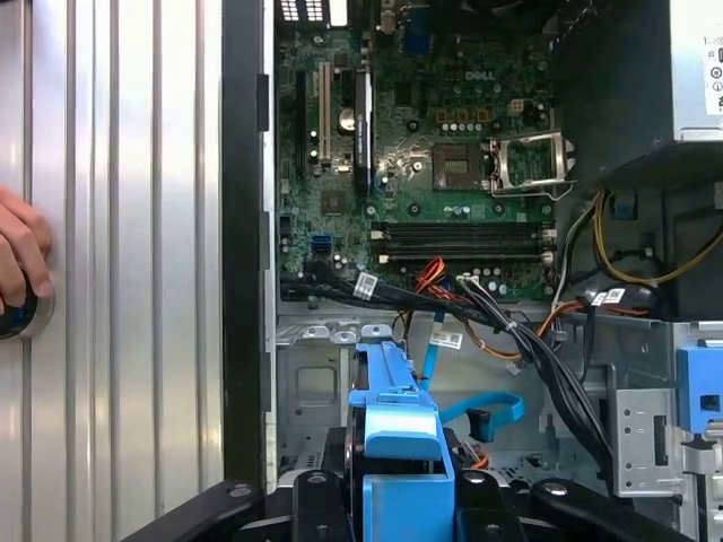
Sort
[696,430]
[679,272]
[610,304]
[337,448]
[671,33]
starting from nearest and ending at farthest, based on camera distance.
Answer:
[337,448] → [696,430] → [671,33] → [610,304] → [679,272]

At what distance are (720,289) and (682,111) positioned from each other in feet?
0.55

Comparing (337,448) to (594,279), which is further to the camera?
(594,279)

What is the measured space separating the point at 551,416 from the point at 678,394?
117mm

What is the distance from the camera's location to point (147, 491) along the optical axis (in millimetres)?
406

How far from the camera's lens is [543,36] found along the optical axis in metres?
0.40

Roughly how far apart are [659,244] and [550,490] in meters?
0.39

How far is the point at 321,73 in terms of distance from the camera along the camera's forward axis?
1.276ft

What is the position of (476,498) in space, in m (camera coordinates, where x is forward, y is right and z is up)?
(0.103, 0.027, -0.052)

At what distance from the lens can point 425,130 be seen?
0.40m

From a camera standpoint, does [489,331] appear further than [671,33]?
Yes

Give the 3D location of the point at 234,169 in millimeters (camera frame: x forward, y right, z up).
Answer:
(238, -66, 56)

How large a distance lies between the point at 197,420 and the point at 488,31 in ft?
1.38

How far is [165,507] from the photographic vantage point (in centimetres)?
40.6

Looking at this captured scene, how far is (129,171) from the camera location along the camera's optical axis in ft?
1.36

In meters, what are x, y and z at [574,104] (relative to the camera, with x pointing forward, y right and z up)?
(0.377, 0.183, 0.146)

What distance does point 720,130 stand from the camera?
0.26 m

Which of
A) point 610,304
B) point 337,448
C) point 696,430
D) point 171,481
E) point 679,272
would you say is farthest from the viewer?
point 171,481

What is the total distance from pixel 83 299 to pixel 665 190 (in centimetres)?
54.2

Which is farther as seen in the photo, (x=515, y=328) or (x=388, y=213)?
(x=388, y=213)

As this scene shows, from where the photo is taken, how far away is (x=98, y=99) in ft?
1.36

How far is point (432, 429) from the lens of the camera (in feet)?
0.36

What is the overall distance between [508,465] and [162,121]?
1.471 feet
